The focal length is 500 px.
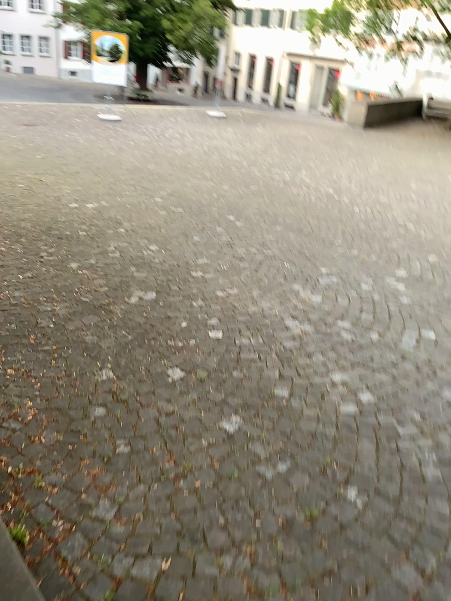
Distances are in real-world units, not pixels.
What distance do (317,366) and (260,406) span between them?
56 cm

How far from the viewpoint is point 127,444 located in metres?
2.37

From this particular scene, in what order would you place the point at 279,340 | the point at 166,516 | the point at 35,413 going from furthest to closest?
the point at 279,340 → the point at 35,413 → the point at 166,516

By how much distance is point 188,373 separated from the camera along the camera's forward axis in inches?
115

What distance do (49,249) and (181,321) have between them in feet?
6.09

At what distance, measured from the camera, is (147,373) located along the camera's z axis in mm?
2902

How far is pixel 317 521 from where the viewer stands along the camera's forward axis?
2014 millimetres

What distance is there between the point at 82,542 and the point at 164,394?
3.18 ft

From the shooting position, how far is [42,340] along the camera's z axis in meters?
3.17

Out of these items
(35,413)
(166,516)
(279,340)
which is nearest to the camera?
(166,516)

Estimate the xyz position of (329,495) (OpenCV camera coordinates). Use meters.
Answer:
(0.44, 0.84, 2.14)

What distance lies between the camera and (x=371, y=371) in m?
3.06

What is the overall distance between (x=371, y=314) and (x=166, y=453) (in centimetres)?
212

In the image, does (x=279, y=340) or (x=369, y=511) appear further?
(x=279, y=340)

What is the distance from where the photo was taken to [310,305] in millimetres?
3887

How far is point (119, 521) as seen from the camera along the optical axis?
6.43 ft

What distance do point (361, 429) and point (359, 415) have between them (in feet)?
0.38

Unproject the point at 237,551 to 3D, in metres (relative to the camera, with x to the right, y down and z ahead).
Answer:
(0.04, 0.94, 1.87)

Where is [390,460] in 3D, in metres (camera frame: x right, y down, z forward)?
(0.77, 0.76, 2.34)

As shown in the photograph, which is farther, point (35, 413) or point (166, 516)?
point (35, 413)

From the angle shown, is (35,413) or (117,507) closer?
(117,507)

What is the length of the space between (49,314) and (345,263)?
2816 mm

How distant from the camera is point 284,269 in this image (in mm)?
4574
